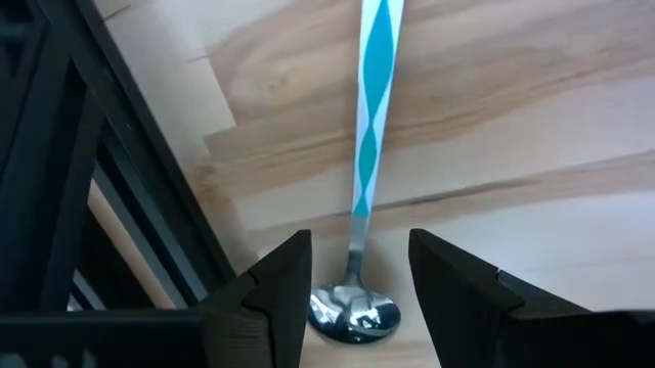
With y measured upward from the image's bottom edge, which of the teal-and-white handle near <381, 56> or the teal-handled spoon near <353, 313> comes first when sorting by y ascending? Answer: the teal-handled spoon
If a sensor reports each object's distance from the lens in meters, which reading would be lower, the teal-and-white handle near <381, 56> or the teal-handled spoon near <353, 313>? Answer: the teal-and-white handle
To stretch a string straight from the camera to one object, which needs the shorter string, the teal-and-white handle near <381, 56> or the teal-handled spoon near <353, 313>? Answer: the teal-and-white handle
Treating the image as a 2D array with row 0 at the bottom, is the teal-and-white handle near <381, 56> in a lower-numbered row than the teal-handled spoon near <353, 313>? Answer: no
